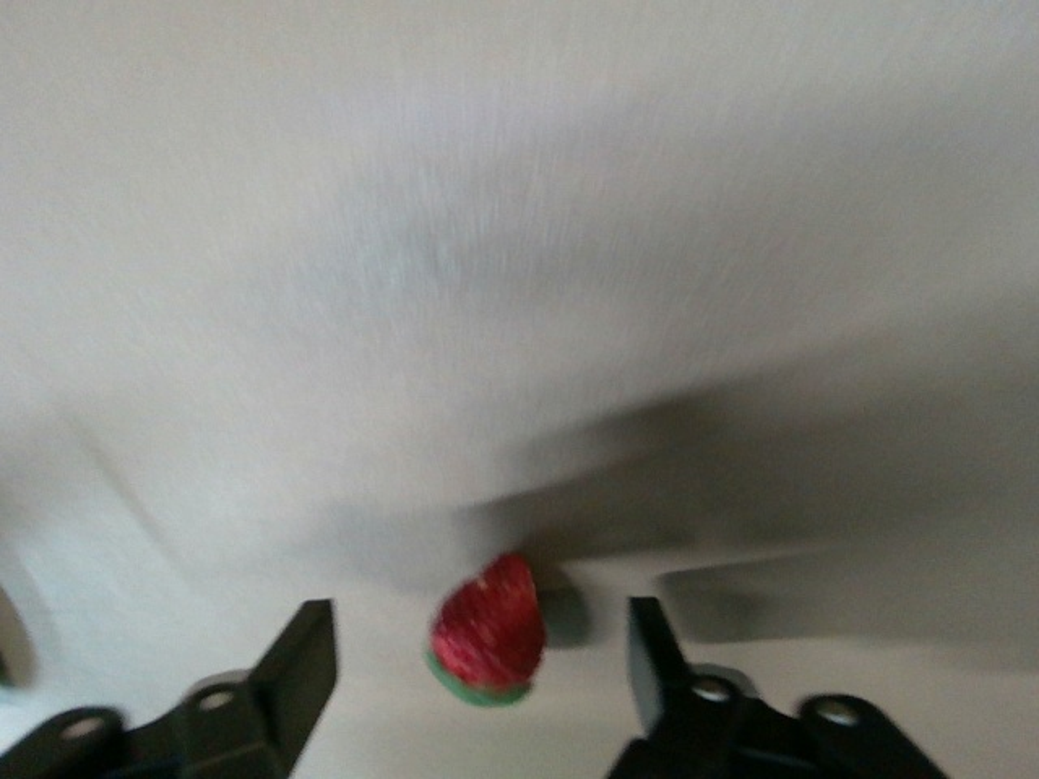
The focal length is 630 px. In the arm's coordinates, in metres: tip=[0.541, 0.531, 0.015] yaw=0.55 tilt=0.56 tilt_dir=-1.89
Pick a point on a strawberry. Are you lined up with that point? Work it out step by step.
Strawberry: at (489, 628)
Spot straight below the gripper: (482, 620)
Error right in the image ≈ 0.006 m
Error up in the image ≈ 0.007 m
Image right, in the arm's axes = (cos(yaw), sin(yaw)) = (cos(0.55), sin(0.55)) = (0.853, 0.523)
Image up, in the arm's axes = (-sin(yaw), cos(yaw)) = (-0.523, 0.853)
Move = error right × image right + error up × image up = 0.006 × (0.853, 0.523) + 0.007 × (-0.523, 0.853) = (0.001, 0.009) m
Goal = tip + move = (0.541, 0.531) + (0.001, 0.009) = (0.542, 0.540) m
Length of the move = √(0.001² + 0.009²) = 0.009 m
Lined up (within 0.02 m)? 0.009 < 0.02, so yes
